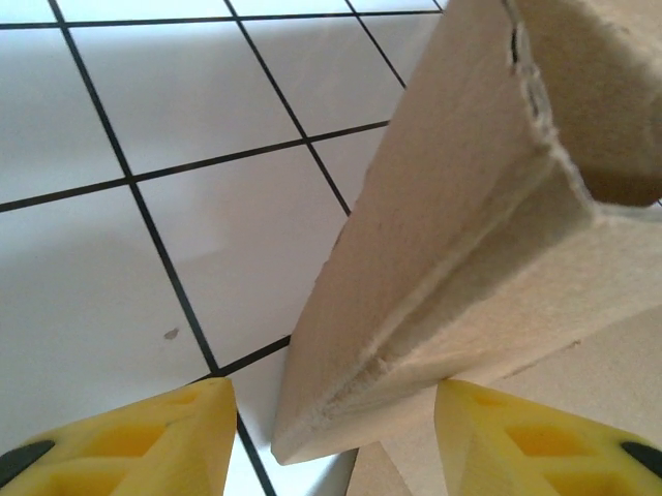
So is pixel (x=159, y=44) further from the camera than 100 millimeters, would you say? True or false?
True

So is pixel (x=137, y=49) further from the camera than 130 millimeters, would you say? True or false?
True

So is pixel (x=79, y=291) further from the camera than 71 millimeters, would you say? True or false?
True

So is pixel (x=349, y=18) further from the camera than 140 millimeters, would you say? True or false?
True

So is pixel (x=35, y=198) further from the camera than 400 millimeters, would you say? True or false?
False

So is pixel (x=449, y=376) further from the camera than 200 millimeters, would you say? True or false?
False

